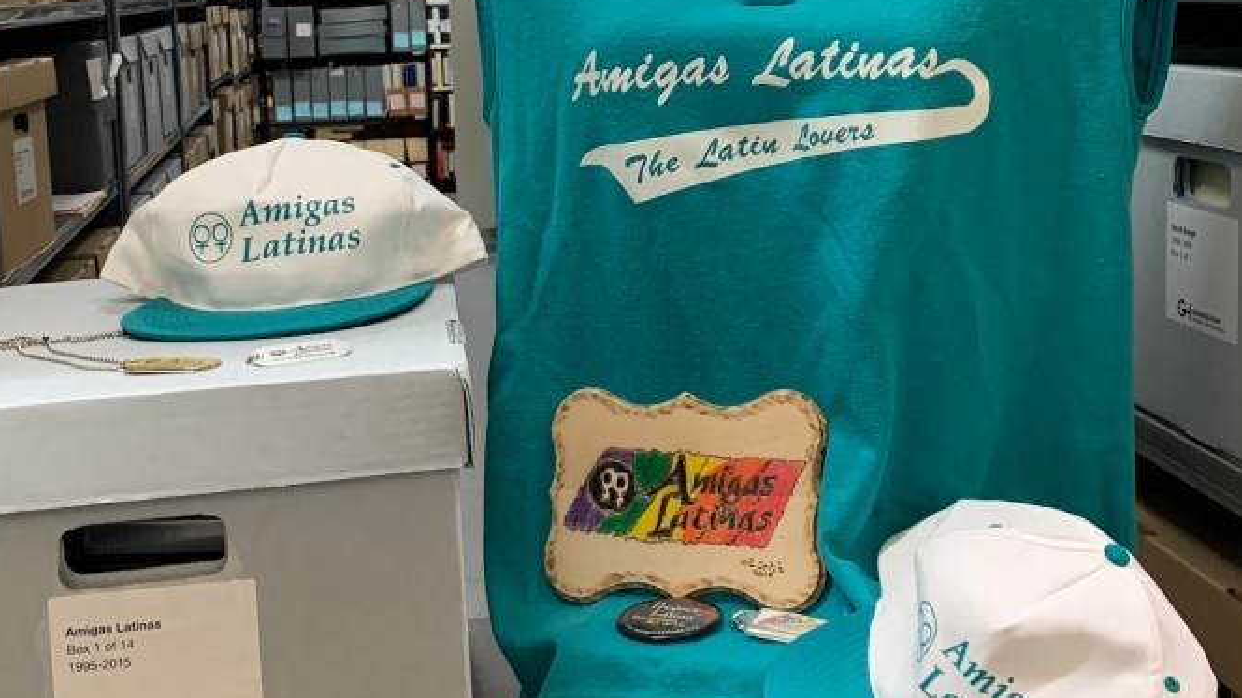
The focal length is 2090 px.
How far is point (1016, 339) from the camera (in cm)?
120.4
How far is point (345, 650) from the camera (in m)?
1.016
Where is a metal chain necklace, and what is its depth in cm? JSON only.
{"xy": [90, 360], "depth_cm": 108.1}
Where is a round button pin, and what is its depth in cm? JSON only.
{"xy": [668, 620], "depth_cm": 112.6}
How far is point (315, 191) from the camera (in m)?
1.166
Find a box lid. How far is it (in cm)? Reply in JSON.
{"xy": [144, 421], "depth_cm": 100.0}
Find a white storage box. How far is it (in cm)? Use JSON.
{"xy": [191, 607], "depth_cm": 101.4}
